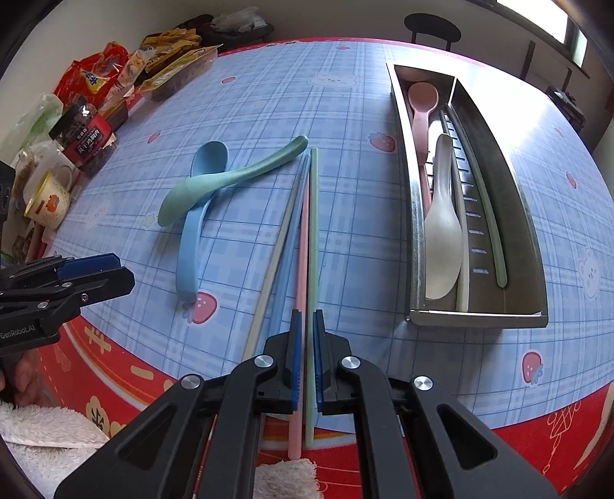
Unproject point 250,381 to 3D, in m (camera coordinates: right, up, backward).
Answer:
(-0.018, -0.042, -0.069)

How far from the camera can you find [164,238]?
0.187 metres

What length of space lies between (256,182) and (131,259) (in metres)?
0.144

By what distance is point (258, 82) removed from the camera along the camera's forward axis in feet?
0.925

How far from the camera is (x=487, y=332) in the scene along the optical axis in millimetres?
118

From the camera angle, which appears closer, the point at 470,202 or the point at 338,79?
the point at 470,202

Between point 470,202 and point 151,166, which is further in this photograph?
point 151,166

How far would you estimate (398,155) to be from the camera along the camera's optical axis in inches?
7.29

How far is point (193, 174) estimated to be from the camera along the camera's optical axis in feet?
0.623

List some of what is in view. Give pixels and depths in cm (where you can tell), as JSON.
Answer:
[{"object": "steel tray", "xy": [479, 318], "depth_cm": 8.9}, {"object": "white spoon", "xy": [441, 238], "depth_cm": 13.4}, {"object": "stool", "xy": [431, 27]}, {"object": "white fluffy towel", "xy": [284, 479]}, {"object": "pink spoon", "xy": [422, 100], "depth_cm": 19.8}, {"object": "mug", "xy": [48, 195]}]

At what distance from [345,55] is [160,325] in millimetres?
465

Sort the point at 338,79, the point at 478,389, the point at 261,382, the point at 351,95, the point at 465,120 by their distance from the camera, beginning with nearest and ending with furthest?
the point at 261,382 < the point at 478,389 < the point at 465,120 < the point at 351,95 < the point at 338,79

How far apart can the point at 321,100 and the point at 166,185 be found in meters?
0.202

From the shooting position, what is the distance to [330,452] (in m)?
0.107

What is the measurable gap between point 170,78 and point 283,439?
54.5cm

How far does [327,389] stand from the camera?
0.071 meters

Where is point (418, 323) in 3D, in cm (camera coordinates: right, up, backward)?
(5.1, -3.1, -9.6)

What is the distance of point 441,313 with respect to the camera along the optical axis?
3.70 inches
